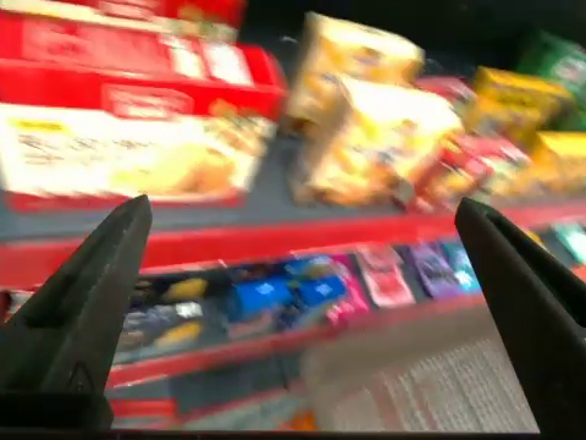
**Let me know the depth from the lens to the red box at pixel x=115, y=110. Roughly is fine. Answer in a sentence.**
The red box at pixel x=115, y=110 is at a depth of 27 centimetres.

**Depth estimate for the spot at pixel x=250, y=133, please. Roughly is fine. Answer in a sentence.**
Measured from the camera, the spot at pixel x=250, y=133 is 34 centimetres away.

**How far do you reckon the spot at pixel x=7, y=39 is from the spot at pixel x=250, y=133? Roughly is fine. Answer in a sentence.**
The 3D distance between the spot at pixel x=7, y=39 and the spot at pixel x=250, y=133 comes to 18 centimetres.

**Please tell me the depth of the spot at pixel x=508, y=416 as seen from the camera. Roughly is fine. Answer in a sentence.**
The spot at pixel x=508, y=416 lies at roughly 58 centimetres from the camera.

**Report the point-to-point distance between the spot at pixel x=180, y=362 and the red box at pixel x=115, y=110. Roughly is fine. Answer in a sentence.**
The straight-line distance between the spot at pixel x=180, y=362 and the red box at pixel x=115, y=110 is 57 centimetres.

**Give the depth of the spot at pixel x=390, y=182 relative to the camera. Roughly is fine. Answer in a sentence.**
The spot at pixel x=390, y=182 sits 45 centimetres from the camera.

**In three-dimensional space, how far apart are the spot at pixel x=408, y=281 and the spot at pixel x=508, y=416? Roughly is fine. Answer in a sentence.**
The spot at pixel x=408, y=281 and the spot at pixel x=508, y=416 are 42 centimetres apart.

